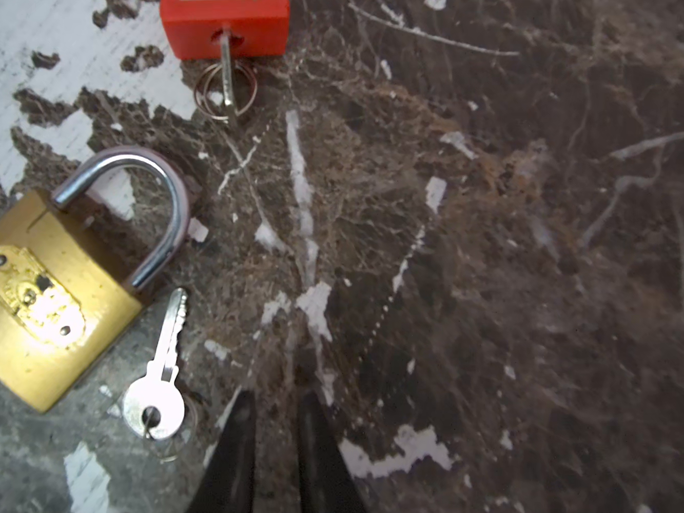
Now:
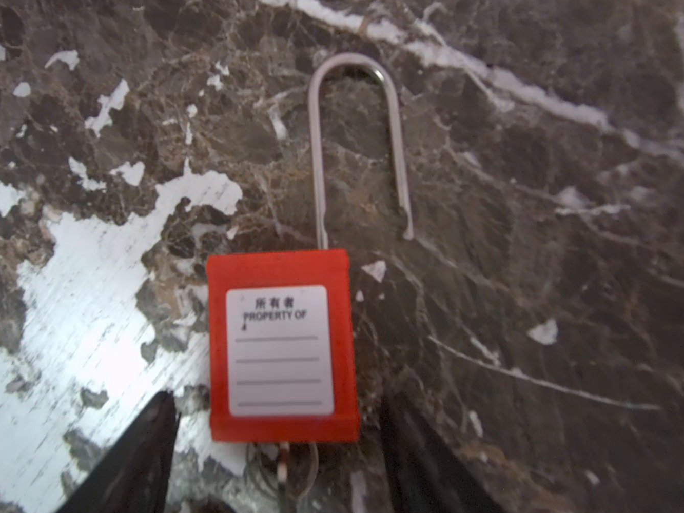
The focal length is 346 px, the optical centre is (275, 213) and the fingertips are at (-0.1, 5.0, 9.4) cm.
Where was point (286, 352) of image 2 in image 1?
out of view
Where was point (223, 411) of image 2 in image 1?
out of view
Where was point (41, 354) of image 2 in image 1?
out of view
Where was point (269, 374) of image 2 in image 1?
out of view
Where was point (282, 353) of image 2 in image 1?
out of view
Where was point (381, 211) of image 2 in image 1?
out of view
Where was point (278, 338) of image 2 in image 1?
out of view
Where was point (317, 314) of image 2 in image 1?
out of view
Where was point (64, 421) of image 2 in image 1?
[14, 81]
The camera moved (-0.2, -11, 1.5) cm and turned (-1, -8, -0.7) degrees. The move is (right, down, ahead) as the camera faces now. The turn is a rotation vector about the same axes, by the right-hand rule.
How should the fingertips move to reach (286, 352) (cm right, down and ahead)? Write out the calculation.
Same point in image 1: out of view, so can't triangulate
Estimated depth ≈ 9.0 cm
Right of the camera ≈ 0.3 cm
Down from the camera ≈ 3.4 cm
Offset = (right, down, depth) - fingertips = (0.3, 3.4, 9.0) - (-0.1, 5.0, 9.4) = (0.4, -1.6, -0.4) cm
Would the fingertips close on that exact spot? maybe
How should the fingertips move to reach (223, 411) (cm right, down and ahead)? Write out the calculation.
Same point in image 1: out of view, so can't triangulate
Estimated depth ≈ 9.0 cm
Right of the camera ≈ -1.3 cm
Down from the camera ≈ 4.8 cm
Offset = (right, down, depth) - fingertips = (-1.3, 4.8, 9.0) - (-0.1, 5.0, 9.4) = (-1.2, -0.2, -0.4) cm
Would the fingertips close on that exact spot? yes
